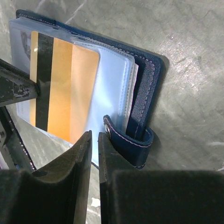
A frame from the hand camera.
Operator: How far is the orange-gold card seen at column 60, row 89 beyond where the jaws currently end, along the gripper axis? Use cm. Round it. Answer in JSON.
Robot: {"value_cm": 3}
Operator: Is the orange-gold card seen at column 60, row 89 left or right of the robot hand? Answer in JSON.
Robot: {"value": "left"}
